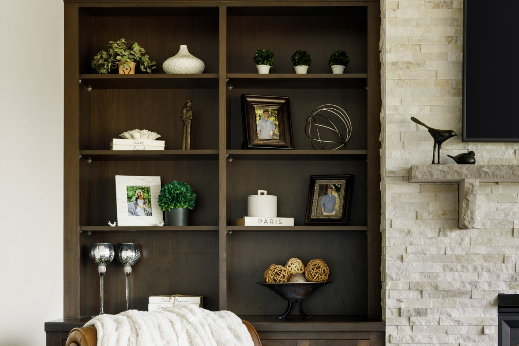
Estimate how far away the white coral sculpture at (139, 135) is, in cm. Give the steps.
Edge pixels: (119, 134), (160, 135)
True span ≈ 19.8 cm
Span in pixels = √((160 − 119)² + (135 − 134)²) = 41 px
Focal length ≈ 760 px
Distance = focal length × true span ÷ span in pixels = 760 × 19.8 ÷ 41 = 367.0 cm
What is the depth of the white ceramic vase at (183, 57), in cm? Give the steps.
Edge pixels: (162, 64), (204, 64)
True span ≈ 20.2 cm
Span in pixels = 204 − 162 = 42 px
Distance = focal length × true span ÷ span in pixels = 760 × 20.2 ÷ 42 = 365.5 cm
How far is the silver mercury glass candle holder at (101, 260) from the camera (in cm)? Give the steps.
Edge pixels: (93, 243), (103, 313)
True span ≈ 33.3 cm
Span in pixels = √((103 − 93)² + (313 − 243)²) = 71 px
Distance = focal length × true span ÷ span in pixels = 760 × 33.3 ÷ 71 = 356.5 cm
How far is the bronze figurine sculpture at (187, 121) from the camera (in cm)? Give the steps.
Edge pixels: (188, 98), (188, 150)
True span ≈ 25.4 cm
Span in pixels = 150 − 98 = 52 px
Distance = focal length × true span ÷ span in pixels = 760 × 25.4 ÷ 52 = 371.2 cm
